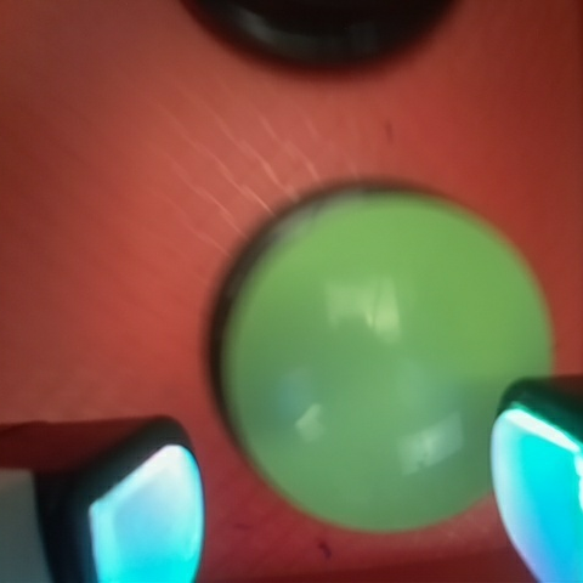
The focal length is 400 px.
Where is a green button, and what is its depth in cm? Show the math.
Location: (383, 366)
Endpoints: (298, 507), (448, 202)
Size in the image = √((448 − 298)² + (507 − 202)²) = 340 px
True size ≈ 6.9 cm
Depth = focal length × true size / size in the image = 400 × 6.9 / 340 = 8.1 cm
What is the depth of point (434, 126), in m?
0.11
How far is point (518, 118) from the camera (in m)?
0.12
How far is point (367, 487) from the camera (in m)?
0.08
